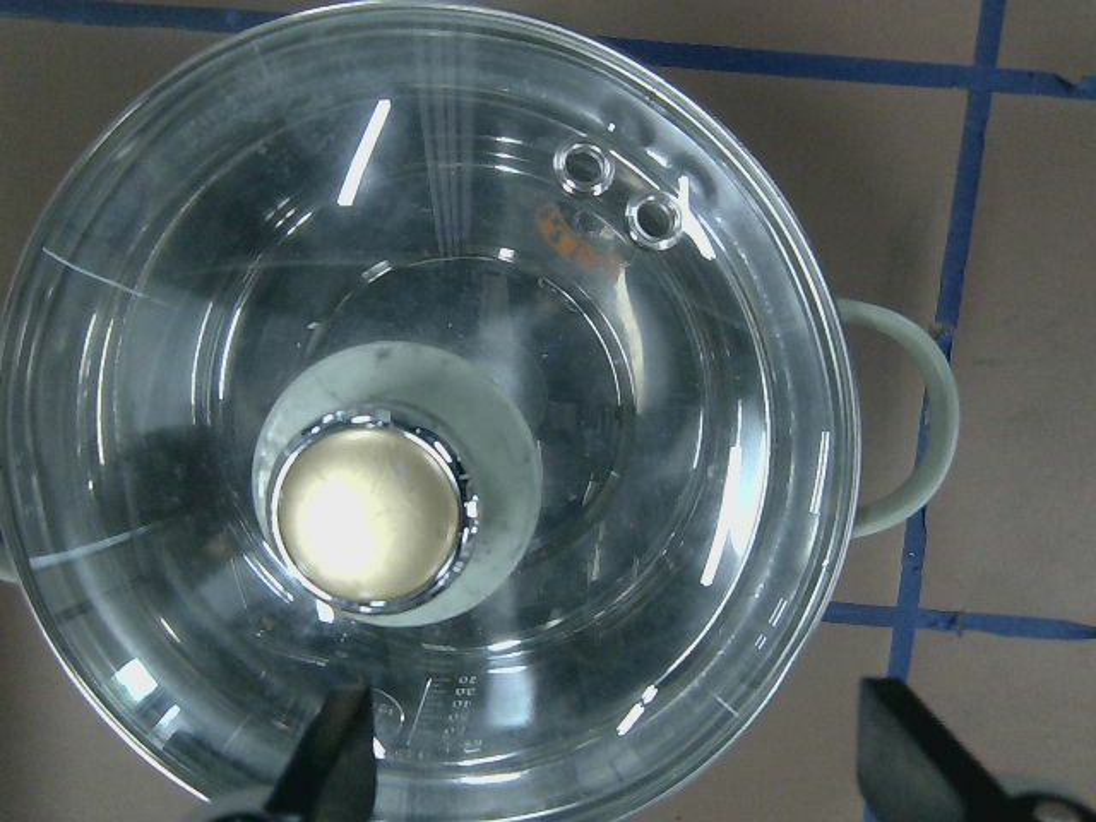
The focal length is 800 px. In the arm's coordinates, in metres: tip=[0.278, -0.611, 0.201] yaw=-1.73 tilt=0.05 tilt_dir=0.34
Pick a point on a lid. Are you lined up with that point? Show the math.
Lid: at (428, 381)
Spot straight below the gripper: (592, 528)
Offset right in the picture ≈ -0.041 m
Offset up in the picture ≈ 0.063 m
Picture right, in the arm's axes = (cos(yaw), sin(yaw)) = (cos(-1.73), sin(-1.73)) = (-0.159, -0.987)
Picture up, in the arm's axes = (-sin(yaw), cos(yaw)) = (0.987, -0.159)
Move = offset right * picture right + offset up * picture up = -0.041 * (-0.159, -0.987) + 0.063 * (0.987, -0.159) = (0.069, 0.030) m
Target = tip + move = (0.278, -0.611) + (0.069, 0.030) = (0.347, -0.581) m
Distance to move = sqrt(0.069^2 + 0.030^2) = 0.075 m
Lined up (within 0.02 m)? 0.075 >= 0.02, so no
